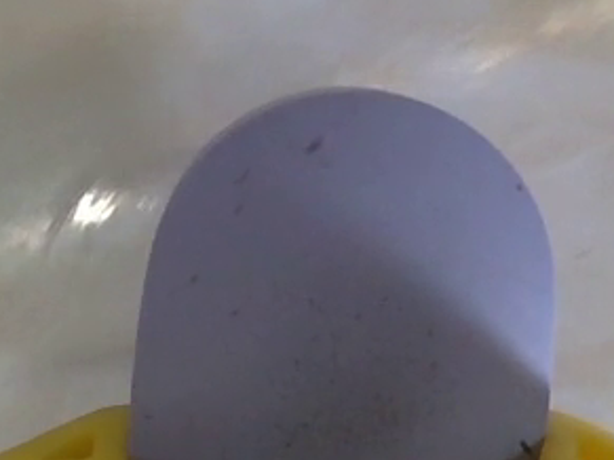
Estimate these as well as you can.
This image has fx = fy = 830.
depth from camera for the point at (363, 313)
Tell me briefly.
From where the picture was taken, the point at (363, 313) is about 0.077 m away.
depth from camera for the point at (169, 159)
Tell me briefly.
From where the picture was taken, the point at (169, 159) is about 0.114 m away.
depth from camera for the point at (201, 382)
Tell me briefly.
From where the picture was taken, the point at (201, 382) is about 0.078 m away.
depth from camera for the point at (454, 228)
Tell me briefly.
From where the picture was taken, the point at (454, 228) is about 0.078 m away.
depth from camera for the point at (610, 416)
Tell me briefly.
From where the picture was taken, the point at (610, 416) is about 0.123 m away.
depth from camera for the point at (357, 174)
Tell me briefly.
From where the picture was taken, the point at (357, 174) is about 0.078 m away.
